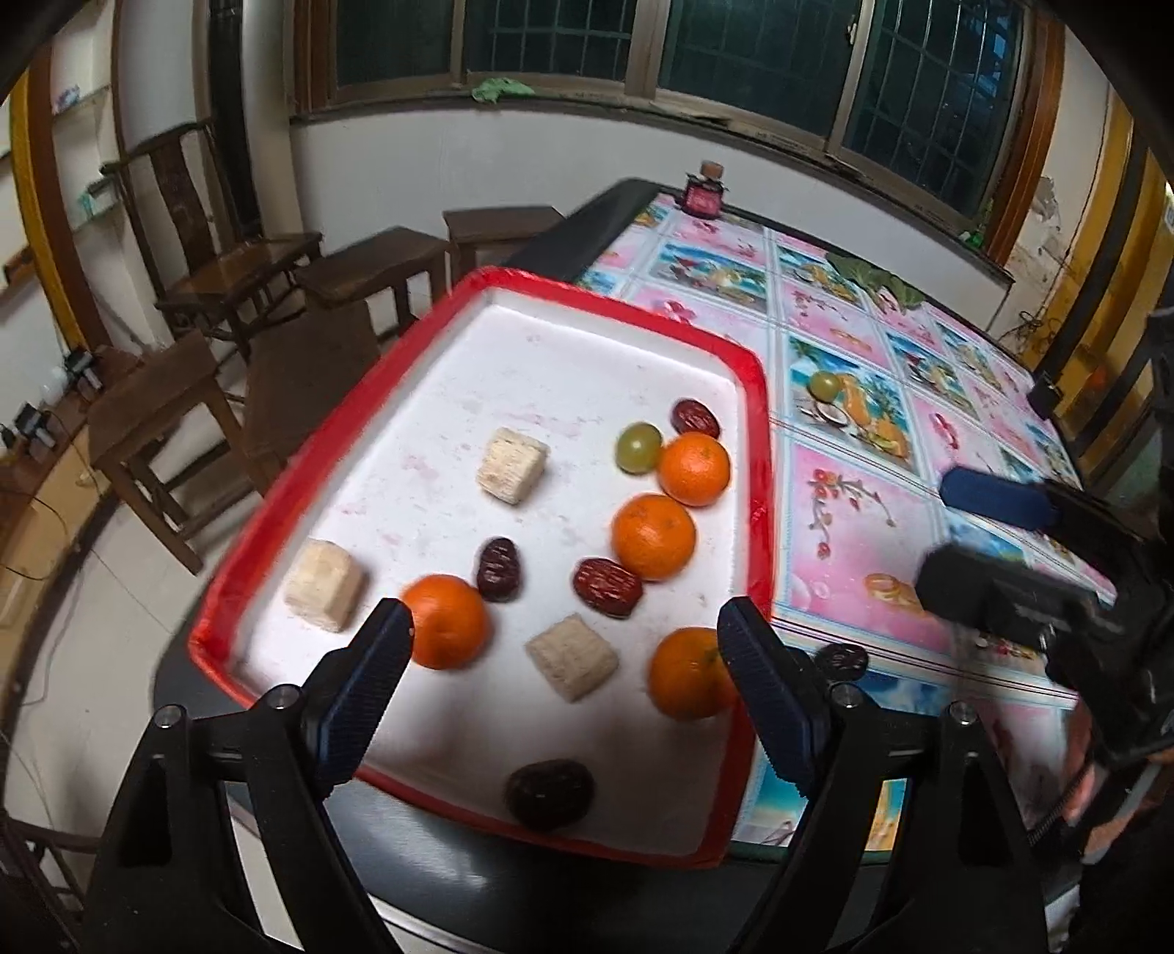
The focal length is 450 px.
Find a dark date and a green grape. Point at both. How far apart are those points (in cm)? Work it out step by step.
Dark date: pixel (499, 568), depth: about 17.2 cm
Green grape: pixel (637, 448), depth: about 22.0 cm
Offset in the image plane: about 7.9 cm
Depth offset = 22.0 - 17.2 = 4.8 cm
Straight-line distance = sqrt(offset in the image plane^2 + depth offset^2) = sqrt(7.9^2 + 4.8^2) = 9.2 cm
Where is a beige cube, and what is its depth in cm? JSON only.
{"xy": [323, 581], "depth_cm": 14.9}
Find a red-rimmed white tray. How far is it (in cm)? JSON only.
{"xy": [544, 359], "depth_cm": 28.2}
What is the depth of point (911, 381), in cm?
36.5
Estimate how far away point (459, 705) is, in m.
0.15
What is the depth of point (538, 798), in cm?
11.7
